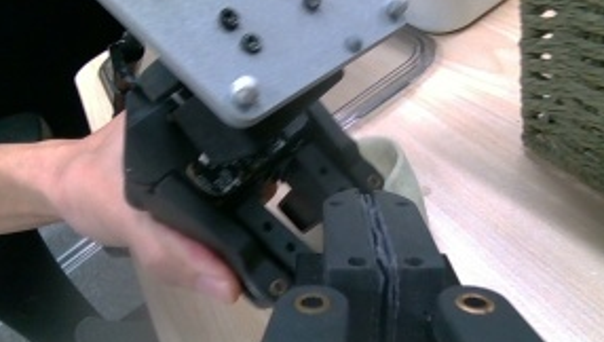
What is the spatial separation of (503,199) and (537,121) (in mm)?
38

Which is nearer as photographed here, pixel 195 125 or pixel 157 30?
pixel 157 30

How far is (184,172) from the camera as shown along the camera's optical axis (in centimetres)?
14.9

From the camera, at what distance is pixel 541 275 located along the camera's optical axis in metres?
0.18

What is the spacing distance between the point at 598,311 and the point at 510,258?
37 mm

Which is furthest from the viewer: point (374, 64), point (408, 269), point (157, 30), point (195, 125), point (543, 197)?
point (374, 64)

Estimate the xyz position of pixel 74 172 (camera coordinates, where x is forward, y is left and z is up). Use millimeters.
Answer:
(192, 92, -1)

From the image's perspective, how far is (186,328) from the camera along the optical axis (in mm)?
225

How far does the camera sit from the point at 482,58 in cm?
27.5

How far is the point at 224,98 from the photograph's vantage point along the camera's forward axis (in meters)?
0.11

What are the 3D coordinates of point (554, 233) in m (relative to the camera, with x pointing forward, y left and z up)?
(0.185, -0.106, -0.026)

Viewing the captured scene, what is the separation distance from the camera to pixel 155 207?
0.15m

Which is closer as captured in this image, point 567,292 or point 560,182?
point 567,292

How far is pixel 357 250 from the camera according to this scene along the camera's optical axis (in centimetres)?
8.2

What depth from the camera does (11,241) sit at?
39.5 cm

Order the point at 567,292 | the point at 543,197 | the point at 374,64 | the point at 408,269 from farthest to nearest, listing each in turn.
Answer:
the point at 374,64
the point at 543,197
the point at 567,292
the point at 408,269

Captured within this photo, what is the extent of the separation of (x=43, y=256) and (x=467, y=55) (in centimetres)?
39.3

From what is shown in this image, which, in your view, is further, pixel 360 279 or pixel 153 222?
pixel 153 222

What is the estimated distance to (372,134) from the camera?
268 mm

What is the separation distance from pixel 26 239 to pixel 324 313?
1.377 feet

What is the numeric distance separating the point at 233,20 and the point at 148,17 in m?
0.02

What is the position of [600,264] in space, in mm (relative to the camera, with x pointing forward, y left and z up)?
(169, -116, -36)

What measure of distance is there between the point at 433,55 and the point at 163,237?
210 millimetres
